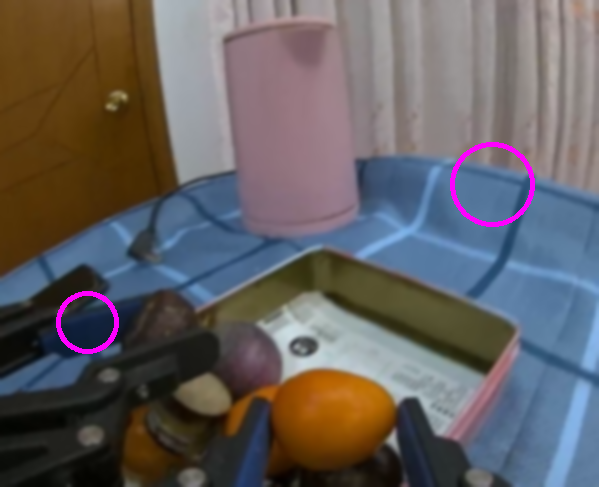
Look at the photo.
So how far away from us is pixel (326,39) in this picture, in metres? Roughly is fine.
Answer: 0.33m
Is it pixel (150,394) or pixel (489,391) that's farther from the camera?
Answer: pixel (489,391)
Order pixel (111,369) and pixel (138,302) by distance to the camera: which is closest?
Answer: pixel (111,369)
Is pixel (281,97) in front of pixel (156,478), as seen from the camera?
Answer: no
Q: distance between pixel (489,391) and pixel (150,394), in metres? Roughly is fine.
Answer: 0.13m
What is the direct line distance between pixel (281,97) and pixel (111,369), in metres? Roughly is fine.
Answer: 0.30m
